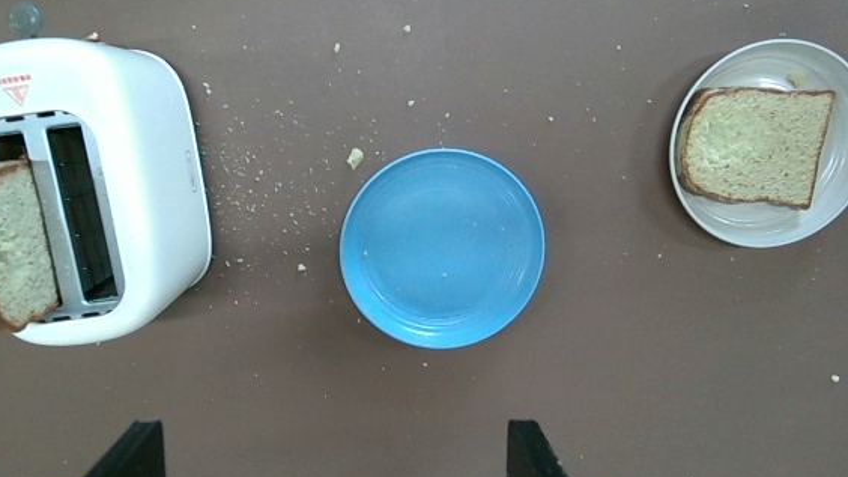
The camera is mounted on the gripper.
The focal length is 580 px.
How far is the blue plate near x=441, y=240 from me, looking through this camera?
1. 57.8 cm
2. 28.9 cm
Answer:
1
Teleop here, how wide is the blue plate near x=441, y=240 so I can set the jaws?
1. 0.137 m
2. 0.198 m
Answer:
2
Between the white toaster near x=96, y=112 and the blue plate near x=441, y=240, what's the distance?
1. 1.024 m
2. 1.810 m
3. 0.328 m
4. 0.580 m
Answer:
3
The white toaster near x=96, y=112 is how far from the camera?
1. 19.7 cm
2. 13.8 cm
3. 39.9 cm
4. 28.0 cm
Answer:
3
